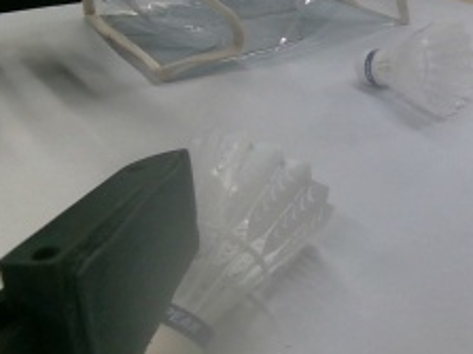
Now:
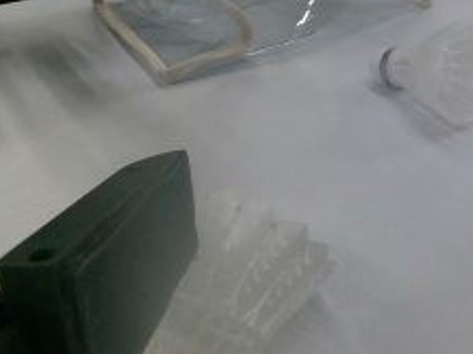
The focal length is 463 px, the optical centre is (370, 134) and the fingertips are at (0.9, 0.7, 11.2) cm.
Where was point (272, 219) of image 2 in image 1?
[280, 157]
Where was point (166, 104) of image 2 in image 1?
[161, 99]
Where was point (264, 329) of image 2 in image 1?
[270, 259]
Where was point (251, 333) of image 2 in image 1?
[259, 260]
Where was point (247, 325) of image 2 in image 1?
[256, 251]
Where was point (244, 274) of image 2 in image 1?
[255, 204]
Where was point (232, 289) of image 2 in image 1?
[244, 214]
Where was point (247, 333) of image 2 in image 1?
[255, 260]
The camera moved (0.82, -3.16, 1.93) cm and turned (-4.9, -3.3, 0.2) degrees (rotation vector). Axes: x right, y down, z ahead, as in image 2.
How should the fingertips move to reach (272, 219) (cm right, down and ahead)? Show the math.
Match in image 1: (280, 157)
Lens distortion: small
With the camera's turn undone = (280, 157) rotated by (4.9, 3.3, -0.2) degrees = (307, 118)
Shift in y = 118 - 219 = -101 px
Pixels from centre = 118 - 134 = -16 px
Depth = (focal length × move down - pixels from centre × move ahead) / shift = (463 × (-3.16) - (-16) × 1.93) / (-101) = (-1463.08 - (-30.88)) / (-101) = -1432.2 / (-101) = 14.2 cm
Right of the camera = (x - centre x) × depth / focal length = (272 - 370) × 14.2 / 463 = -3.0 cm
Down from the camera = (y - centre y) × depth / focal length = (219 - 134) × 14.2 / 463 = 2.6 cm
Offset = (right, down, depth) - fingertips = (-3.0, 2.6, 14.2) - (0.9, 0.7, 11.2) = (-3.9, 1.9, 3.0) cm
Is that point where the fingertips would close? no
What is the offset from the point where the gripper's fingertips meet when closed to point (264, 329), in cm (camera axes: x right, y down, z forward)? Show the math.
Match in image 1: (270, 259)
Lens distortion: small
With the camera's turn undone = (270, 259) rotated by (4.9, 3.3, -0.2) degrees = (300, 217)
Shift in y = 217 - 329 = -112 px
Pixels from centre = 217 - 134 = 83 px
Depth = (focal length × move down - pixels from centre × move ahead) / shift = (463 × (-3.16) - 83 × 1.93) / (-112) = (-1463.08 - 160.19) / (-112) = -1623.27 / (-112) = 14.5 cm
Right of the camera = (x - centre x) × depth / focal length = (264 - 370) × 14.5 / 463 = -3.3 cm
Down from the camera = (y - centre y) × depth / focal length = (329 - 134) × 14.5 / 463 = 6.1 cm
Offset = (right, down, depth) - fingertips = (-3.3, 6.1, 14.5) - (0.9, 0.7, 11.2) = (-4.2, 5.4, 3.3) cm
Is that point where the fingertips would close? no
